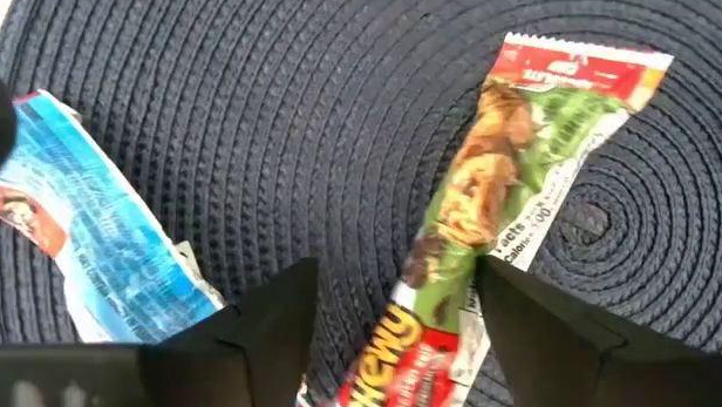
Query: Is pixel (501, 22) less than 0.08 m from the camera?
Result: no
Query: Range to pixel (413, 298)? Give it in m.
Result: Maybe 0.097 m.
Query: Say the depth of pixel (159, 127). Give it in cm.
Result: About 11.7 cm.
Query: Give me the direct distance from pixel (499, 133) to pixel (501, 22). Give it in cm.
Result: The distance is about 4.1 cm.
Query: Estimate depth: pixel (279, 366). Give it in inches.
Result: Around 2.8 in.
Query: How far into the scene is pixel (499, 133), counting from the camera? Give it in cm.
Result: I'd say 10.1 cm.
